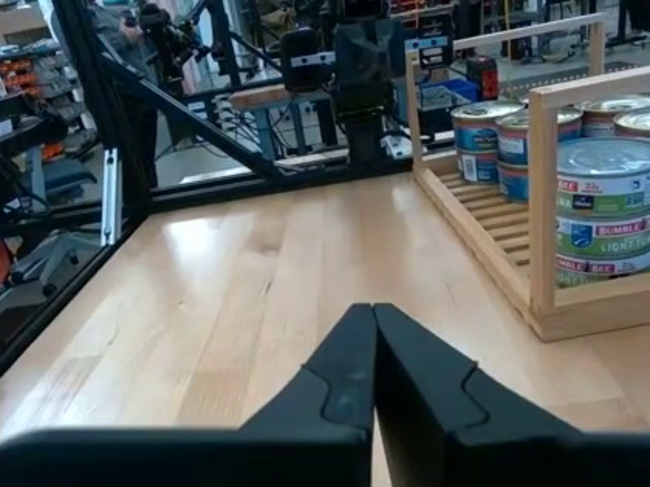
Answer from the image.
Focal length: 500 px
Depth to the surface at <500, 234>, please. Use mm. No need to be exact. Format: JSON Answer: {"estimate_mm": 471}
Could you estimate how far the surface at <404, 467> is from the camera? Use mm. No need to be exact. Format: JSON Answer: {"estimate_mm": 79}
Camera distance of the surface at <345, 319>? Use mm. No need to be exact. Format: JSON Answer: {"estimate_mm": 96}
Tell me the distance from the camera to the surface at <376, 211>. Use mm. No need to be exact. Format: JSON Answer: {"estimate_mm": 589}
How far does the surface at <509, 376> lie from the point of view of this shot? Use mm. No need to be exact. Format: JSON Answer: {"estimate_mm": 315}
